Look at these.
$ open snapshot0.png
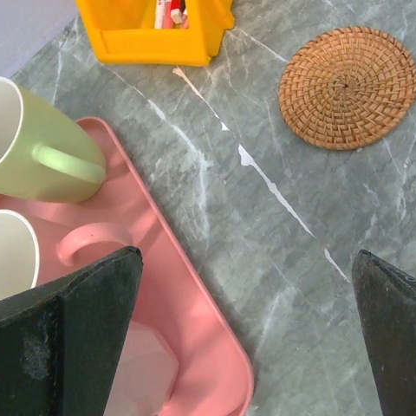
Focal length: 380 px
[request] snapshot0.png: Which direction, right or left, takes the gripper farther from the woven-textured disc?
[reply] Left.
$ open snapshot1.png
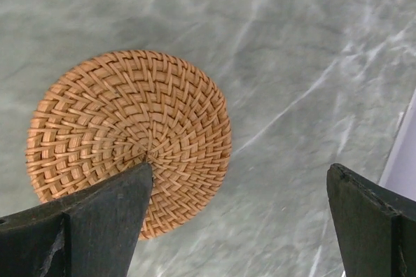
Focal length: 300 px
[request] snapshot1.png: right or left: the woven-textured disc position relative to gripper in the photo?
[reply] Left.
